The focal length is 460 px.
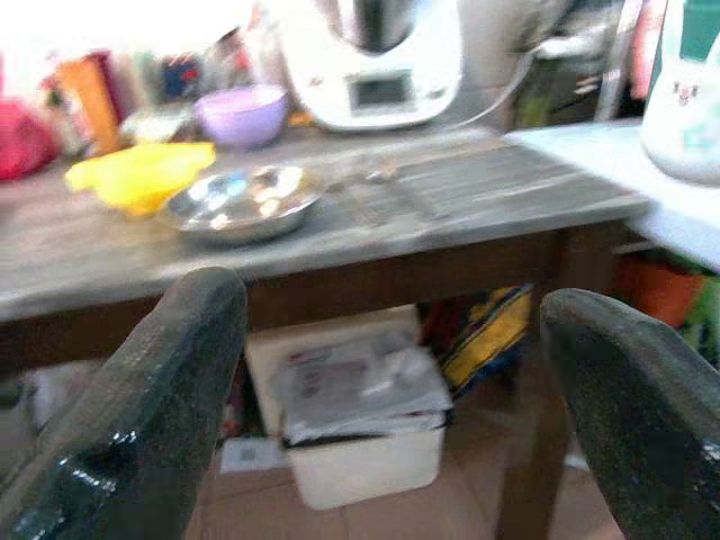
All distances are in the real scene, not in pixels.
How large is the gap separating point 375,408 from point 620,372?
80.3 centimetres

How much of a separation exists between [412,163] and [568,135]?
0.280 m

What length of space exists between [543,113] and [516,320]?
43.7cm

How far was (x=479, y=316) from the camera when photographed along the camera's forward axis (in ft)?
3.036

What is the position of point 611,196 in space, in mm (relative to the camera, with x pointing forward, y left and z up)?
(466, -254, 74)

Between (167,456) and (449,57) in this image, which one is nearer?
(167,456)

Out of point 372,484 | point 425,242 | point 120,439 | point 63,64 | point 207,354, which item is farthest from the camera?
point 372,484

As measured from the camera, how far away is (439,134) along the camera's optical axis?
2.414 ft

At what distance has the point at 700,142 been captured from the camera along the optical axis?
0.467 metres

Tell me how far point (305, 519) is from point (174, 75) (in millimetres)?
903

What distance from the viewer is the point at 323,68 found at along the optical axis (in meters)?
0.760

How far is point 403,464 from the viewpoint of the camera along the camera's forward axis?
2.987ft

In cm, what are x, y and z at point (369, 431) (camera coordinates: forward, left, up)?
(83.0, -1.0, -29.8)

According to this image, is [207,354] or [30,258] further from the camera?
[30,258]

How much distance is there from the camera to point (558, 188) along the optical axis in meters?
0.495

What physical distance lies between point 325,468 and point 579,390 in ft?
2.851

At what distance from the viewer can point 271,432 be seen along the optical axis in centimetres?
106.9

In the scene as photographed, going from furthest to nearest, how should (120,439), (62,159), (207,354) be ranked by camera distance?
(62,159)
(207,354)
(120,439)

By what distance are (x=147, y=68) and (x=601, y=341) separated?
985 millimetres

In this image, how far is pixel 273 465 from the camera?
40.75 inches

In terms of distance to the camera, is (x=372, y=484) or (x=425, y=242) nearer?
(x=425, y=242)

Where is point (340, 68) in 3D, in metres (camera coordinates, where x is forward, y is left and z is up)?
(0.762, 0.040, 0.334)

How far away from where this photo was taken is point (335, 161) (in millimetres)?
637
